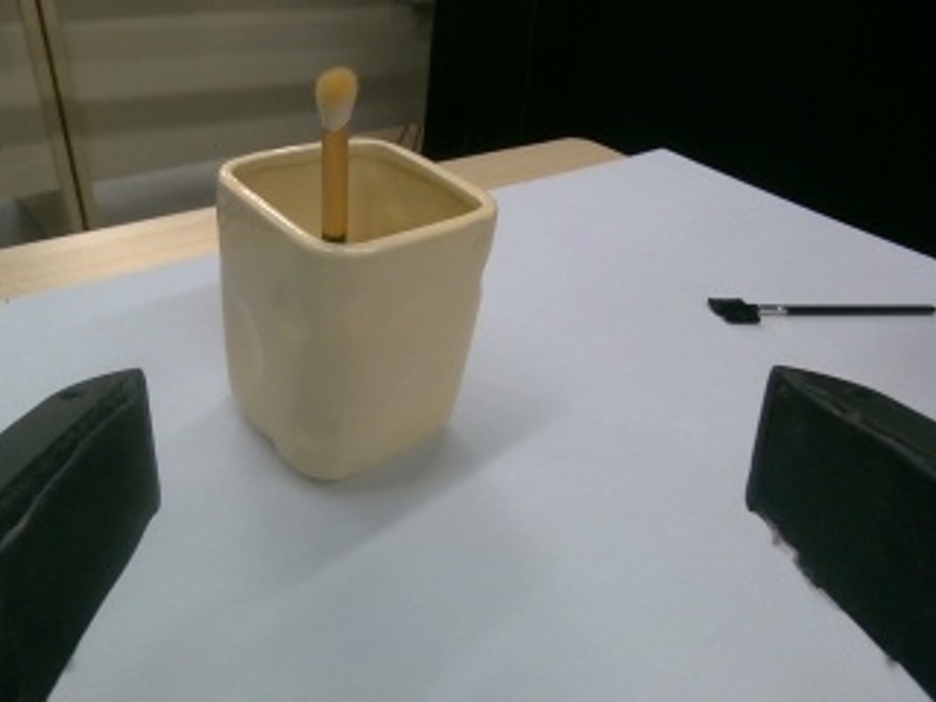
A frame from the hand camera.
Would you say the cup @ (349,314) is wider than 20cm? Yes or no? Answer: No.
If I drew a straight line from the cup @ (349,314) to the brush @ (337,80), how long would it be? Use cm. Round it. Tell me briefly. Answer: Close to 7cm.
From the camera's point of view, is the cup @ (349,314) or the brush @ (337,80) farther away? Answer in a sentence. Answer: The cup is farther.
